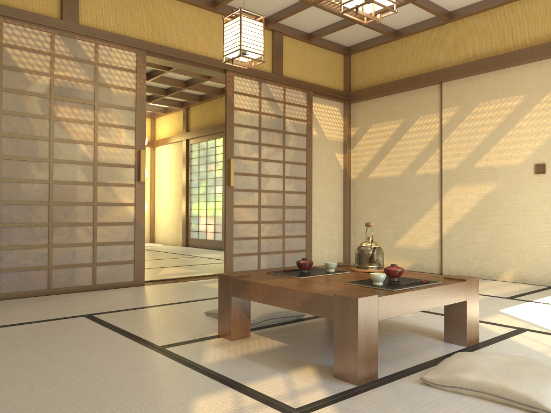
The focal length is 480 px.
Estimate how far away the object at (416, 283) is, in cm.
232.2
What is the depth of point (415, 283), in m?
2.332
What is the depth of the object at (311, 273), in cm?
279.1
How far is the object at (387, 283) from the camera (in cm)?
238.2
